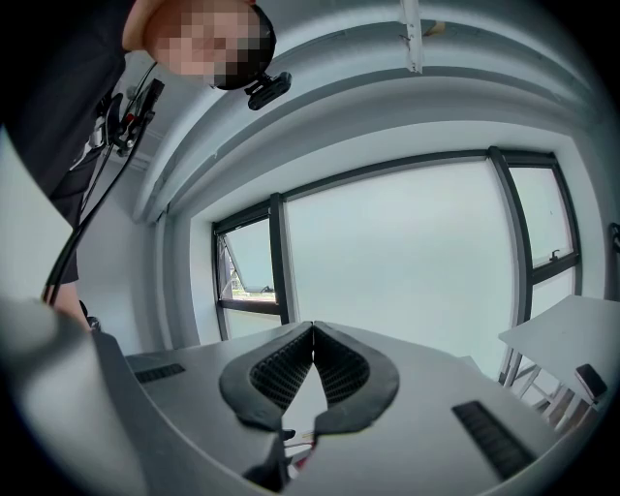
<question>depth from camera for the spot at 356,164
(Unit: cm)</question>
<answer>About 82.0 centimetres from the camera.</answer>
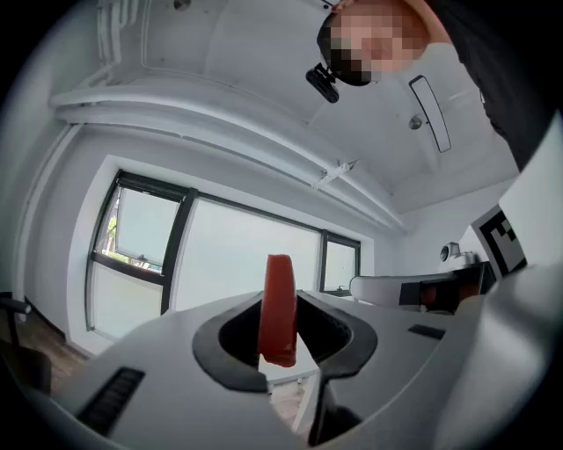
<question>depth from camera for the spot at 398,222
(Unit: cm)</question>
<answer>About 171.5 centimetres from the camera.</answer>
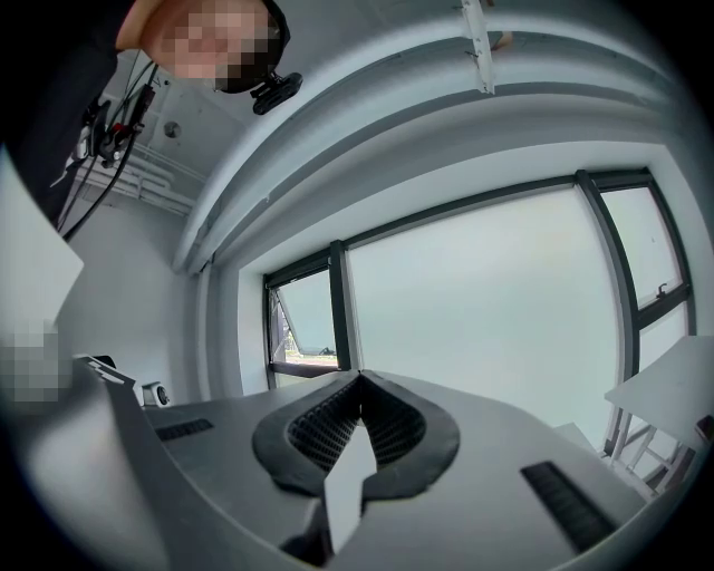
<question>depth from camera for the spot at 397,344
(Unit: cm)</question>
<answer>About 92.3 centimetres from the camera.</answer>
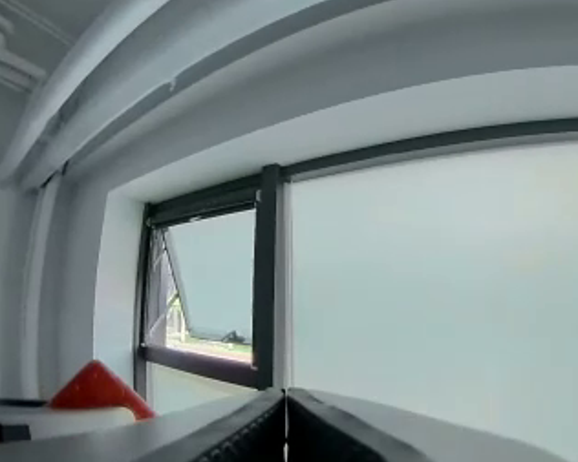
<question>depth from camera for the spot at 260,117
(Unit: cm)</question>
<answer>About 92.2 centimetres from the camera.</answer>
